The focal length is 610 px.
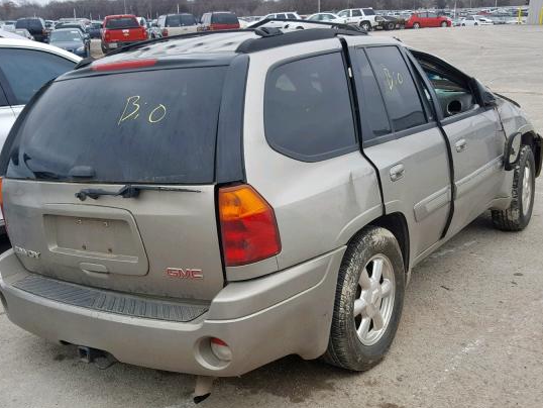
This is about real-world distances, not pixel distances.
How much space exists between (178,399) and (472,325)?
180 cm

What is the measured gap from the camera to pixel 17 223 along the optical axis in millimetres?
3141

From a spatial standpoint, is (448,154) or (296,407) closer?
(296,407)

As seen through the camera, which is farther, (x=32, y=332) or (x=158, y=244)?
(x=32, y=332)

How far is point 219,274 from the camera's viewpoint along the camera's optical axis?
257cm

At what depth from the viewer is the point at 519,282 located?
426 centimetres

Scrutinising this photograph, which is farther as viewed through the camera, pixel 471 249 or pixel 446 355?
pixel 471 249

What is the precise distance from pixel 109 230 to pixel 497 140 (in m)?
3.16

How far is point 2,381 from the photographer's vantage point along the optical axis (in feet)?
10.9

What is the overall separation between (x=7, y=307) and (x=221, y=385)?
1.18 metres

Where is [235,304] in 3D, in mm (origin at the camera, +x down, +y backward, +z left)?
(411, -2502, 146)

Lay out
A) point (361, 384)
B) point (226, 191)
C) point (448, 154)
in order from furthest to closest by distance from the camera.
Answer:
point (448, 154) > point (361, 384) > point (226, 191)

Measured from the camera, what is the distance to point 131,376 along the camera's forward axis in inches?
131

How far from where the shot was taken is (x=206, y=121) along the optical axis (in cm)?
266

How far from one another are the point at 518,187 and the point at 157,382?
338cm

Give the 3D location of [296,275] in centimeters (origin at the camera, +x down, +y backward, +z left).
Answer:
(31, -265, -11)

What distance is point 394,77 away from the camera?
3733 mm

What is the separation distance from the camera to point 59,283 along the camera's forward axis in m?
3.09

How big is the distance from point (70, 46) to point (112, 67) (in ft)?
70.0

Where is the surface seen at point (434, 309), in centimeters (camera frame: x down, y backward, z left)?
(68, -390, -105)

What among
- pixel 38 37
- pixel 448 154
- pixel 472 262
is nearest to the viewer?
pixel 448 154

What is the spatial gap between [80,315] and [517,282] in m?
2.98

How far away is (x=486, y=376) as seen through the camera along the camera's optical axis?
3.12 metres
